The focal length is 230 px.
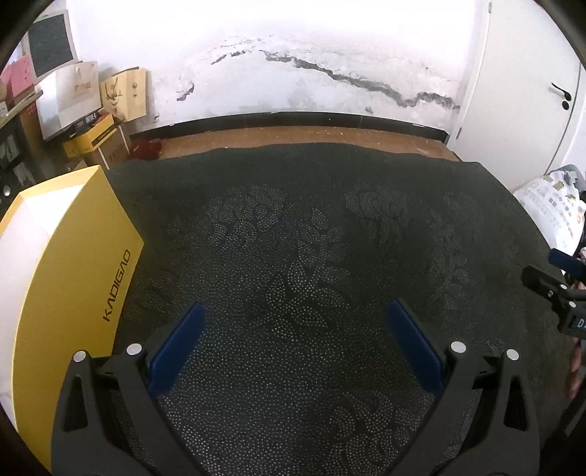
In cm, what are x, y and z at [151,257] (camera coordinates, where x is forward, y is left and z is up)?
(20.3, 15.2, -2.2)

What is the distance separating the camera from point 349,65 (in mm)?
1080

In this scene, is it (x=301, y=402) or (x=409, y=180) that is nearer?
(x=301, y=402)

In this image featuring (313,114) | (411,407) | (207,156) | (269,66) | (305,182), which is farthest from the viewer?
(313,114)

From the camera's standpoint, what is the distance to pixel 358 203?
26.4 cm

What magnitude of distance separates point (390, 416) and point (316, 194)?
0.247m

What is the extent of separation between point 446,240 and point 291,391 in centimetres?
24.1

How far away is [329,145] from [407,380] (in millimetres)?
346

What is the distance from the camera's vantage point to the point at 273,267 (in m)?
0.204

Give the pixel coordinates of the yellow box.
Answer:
(73, 264)

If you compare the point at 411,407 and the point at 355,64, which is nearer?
the point at 411,407

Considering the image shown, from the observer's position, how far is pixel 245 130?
134.2 cm

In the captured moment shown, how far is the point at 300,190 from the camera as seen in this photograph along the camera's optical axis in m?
0.273

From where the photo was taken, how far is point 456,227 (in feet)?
0.813

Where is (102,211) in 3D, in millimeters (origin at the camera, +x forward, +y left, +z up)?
(138, 163, 21)

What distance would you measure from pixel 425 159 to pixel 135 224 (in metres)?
0.485

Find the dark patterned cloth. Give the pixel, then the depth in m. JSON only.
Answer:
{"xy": [311, 256], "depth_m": 0.214}

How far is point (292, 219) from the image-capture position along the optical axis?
9.52 inches

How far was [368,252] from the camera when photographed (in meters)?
0.218
